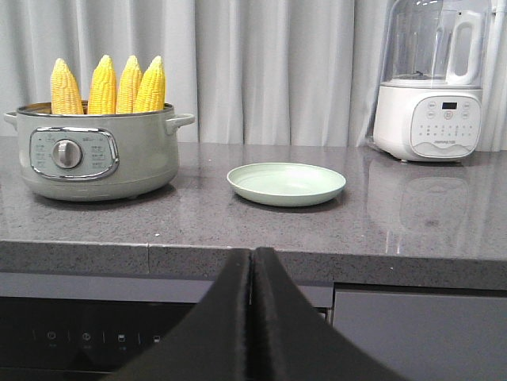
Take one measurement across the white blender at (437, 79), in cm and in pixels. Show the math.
Real span ≈ 21.7 cm
Endpoints: (383, 75), (481, 83)
Span in the image = √((481 - 383)² + (83 - 75)²) = 98 px
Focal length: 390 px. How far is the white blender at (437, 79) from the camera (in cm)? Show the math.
Distance = focal length · real span / span in the image = 390 · 21.7 / 98 = 86.4 cm
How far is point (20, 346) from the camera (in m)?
0.536
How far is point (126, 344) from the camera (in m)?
0.528
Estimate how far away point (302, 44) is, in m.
1.020
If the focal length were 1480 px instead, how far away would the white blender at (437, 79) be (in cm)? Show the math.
Distance = focal length · real span / span in the image = 1480 · 21.7 / 98 = 327.7 cm
